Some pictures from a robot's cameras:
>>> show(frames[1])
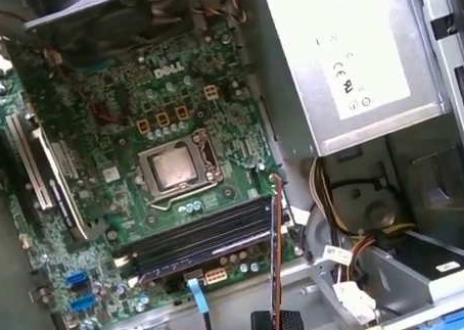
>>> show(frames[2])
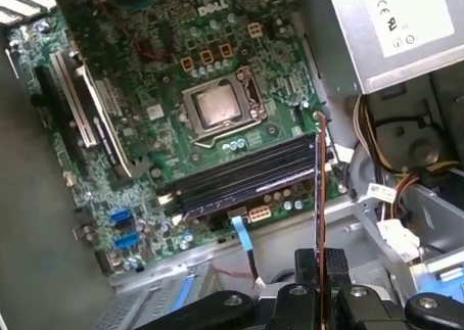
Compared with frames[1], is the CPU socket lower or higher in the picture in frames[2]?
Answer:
higher
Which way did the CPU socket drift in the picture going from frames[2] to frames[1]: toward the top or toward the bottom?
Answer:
toward the bottom
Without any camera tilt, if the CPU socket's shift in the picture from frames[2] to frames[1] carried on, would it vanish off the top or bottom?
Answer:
bottom
